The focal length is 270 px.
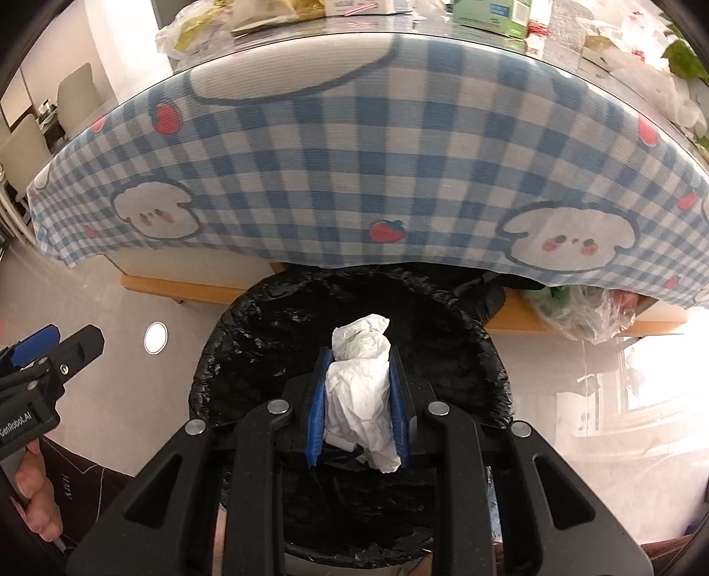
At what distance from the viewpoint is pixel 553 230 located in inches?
5.80

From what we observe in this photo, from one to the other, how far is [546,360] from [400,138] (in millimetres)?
544

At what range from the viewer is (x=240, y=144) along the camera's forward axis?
0.124 metres

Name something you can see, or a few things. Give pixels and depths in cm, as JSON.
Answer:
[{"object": "crumpled white tissue", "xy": [361, 386], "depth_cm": 9.3}, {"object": "black-lined trash bin", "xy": [248, 355], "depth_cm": 25.5}, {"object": "blue-check tablecloth", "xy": [355, 169], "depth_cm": 13.4}]

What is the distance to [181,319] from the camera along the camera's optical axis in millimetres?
541

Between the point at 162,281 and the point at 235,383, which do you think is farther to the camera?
the point at 162,281

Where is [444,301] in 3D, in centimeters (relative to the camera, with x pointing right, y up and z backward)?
(7.4, -1.1, -23.7)

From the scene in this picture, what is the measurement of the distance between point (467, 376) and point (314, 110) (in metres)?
0.242

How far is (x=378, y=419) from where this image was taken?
0.092 m

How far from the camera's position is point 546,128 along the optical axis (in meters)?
0.090

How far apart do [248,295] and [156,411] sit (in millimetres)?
481

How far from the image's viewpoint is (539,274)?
0.194 m

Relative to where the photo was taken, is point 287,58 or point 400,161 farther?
point 400,161

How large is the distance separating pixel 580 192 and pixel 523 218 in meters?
0.043

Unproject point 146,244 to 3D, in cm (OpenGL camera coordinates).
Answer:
(-23.5, 4.9, -22.8)

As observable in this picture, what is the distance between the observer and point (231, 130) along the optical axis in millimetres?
115

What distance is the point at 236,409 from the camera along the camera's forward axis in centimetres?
24.6

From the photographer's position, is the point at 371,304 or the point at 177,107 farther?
the point at 371,304
